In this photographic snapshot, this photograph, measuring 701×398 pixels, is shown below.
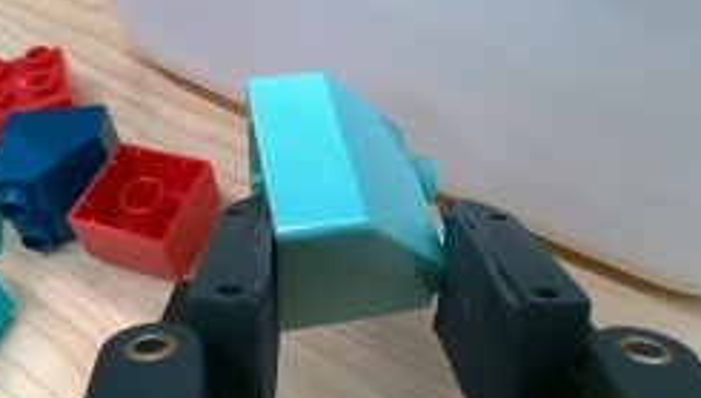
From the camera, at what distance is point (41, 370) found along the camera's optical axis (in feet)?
0.540

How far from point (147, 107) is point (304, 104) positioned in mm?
140

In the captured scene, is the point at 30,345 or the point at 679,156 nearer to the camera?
the point at 679,156

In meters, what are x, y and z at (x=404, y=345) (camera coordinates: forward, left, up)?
(0.168, -0.014, -0.040)

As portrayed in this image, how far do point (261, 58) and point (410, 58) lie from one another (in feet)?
0.180

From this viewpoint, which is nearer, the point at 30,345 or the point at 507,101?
the point at 507,101

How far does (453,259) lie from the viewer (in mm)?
99

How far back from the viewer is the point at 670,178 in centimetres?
14.0

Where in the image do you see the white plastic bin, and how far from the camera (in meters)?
[565,44], 0.130 meters

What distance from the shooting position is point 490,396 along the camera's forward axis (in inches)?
3.28

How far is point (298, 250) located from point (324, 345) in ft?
0.268

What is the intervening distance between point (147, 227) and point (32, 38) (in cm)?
14.1

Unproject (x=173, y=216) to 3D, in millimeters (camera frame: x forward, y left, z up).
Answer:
(181, 53, -5)

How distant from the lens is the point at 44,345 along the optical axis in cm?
17.0

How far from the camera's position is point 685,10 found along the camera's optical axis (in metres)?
0.112

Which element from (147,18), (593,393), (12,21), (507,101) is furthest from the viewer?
(12,21)

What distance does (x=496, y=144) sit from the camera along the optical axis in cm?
16.1

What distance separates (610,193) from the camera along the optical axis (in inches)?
5.97
